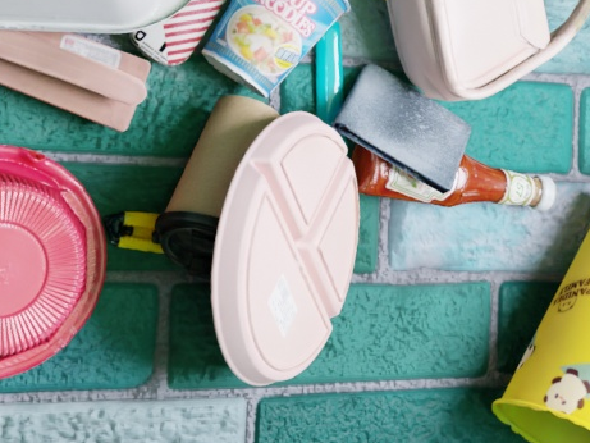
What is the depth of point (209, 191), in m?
0.95
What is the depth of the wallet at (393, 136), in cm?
106.6
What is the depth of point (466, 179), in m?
1.08
